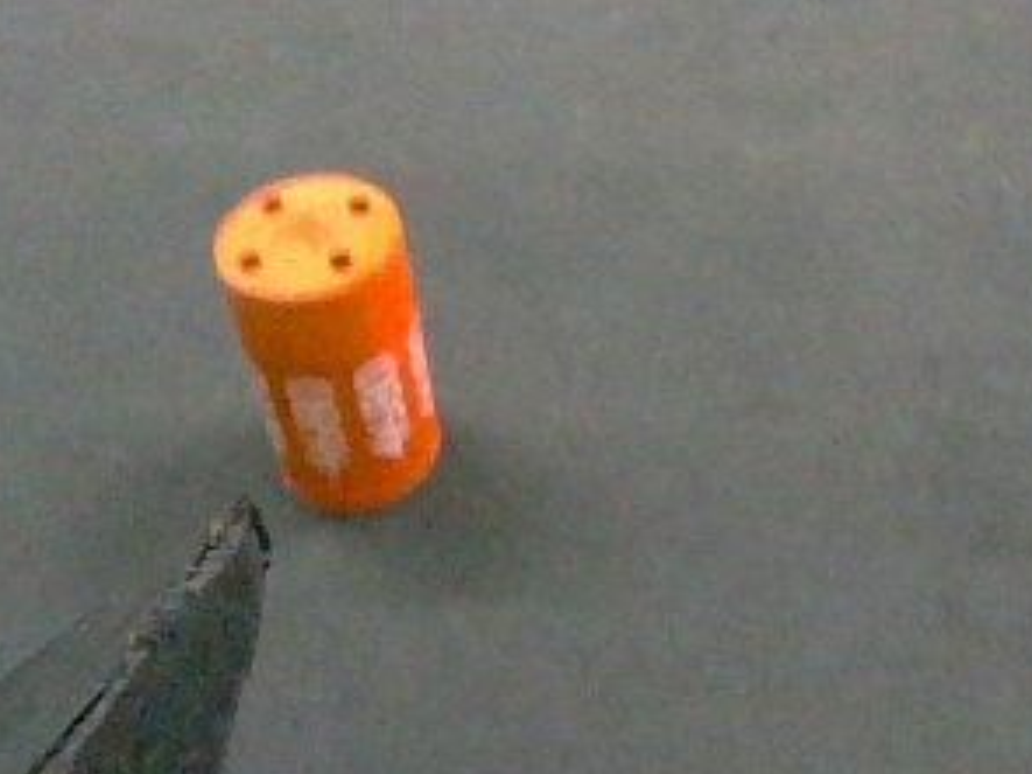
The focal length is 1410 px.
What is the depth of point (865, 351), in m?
0.426
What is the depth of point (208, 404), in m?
0.409
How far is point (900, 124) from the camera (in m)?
0.524
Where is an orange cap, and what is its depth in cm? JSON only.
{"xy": [323, 341], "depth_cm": 33.6}
